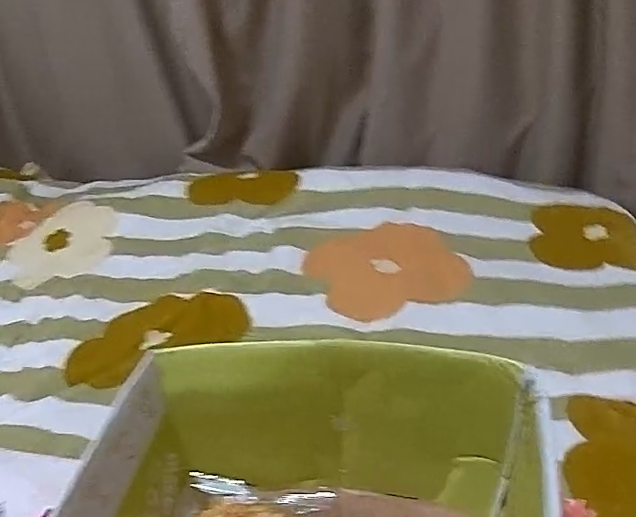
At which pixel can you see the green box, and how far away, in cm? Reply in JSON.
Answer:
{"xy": [345, 403], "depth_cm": 35.5}

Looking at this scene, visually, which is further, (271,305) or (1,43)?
(1,43)

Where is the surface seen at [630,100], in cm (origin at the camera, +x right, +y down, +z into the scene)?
(74.9, -43.0, 119.6)

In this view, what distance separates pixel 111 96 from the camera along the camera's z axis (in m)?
1.452

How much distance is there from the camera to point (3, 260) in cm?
117.1

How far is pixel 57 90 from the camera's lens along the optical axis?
1471 mm

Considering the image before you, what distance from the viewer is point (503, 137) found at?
1.350m

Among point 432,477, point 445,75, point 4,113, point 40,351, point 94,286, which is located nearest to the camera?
point 432,477

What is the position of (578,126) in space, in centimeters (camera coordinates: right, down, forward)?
(64.5, -36.3, 129.6)

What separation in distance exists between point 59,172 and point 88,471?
1582 mm

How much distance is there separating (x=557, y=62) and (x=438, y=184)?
0.430 m

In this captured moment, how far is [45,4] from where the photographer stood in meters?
1.309

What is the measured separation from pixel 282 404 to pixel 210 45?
3.472ft

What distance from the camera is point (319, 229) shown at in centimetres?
110.0

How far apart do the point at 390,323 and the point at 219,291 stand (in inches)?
11.88

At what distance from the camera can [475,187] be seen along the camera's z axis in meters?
1.168

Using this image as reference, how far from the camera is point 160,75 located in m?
1.381

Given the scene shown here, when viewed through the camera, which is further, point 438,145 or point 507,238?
point 438,145
